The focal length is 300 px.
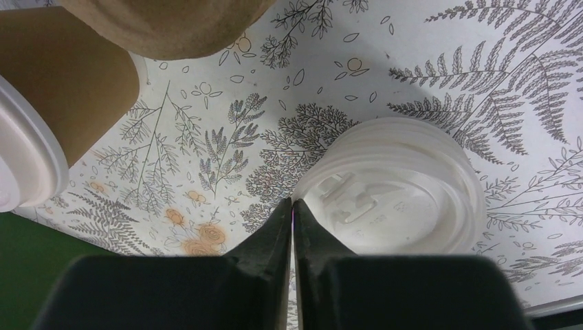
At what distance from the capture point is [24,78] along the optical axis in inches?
4.62

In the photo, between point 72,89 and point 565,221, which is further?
point 565,221

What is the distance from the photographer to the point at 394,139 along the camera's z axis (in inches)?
5.73

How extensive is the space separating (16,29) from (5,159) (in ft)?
0.185

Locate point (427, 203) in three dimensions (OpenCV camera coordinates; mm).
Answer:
(66, 17, 148)

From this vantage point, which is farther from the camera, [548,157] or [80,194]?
[80,194]

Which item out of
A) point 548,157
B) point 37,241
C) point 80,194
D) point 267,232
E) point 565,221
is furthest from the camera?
point 37,241

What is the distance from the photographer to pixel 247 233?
275mm

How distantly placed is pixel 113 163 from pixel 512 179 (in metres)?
0.302

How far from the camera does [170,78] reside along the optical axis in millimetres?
191

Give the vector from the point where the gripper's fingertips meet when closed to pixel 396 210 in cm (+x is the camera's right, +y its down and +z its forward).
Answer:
(5.4, 0.3, 0.4)

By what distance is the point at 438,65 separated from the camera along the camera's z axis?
15.0 centimetres

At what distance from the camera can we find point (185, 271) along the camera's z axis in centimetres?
3.3

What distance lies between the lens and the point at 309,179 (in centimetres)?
14.4

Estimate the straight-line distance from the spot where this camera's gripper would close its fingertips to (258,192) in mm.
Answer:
93

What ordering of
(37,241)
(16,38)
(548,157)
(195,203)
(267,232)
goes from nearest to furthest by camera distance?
(267,232), (16,38), (548,157), (195,203), (37,241)

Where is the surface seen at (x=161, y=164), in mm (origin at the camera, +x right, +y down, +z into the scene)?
(-110, -3, 244)

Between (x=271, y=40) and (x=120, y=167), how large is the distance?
184 millimetres

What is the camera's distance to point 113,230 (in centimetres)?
33.1

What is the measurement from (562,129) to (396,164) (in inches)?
3.89

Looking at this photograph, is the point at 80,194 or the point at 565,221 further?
the point at 80,194

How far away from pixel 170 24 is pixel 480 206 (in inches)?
6.08

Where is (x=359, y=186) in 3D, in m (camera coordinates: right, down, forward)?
(0.033, 0.009, 0.149)

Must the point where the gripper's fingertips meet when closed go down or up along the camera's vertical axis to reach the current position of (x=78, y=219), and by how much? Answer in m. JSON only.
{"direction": "down", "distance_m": 0.040}

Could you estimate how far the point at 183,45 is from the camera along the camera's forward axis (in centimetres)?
9.2

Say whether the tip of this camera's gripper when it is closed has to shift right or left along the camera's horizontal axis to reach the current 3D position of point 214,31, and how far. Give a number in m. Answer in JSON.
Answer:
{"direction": "left", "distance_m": 0.023}

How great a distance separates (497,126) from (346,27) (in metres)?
0.099
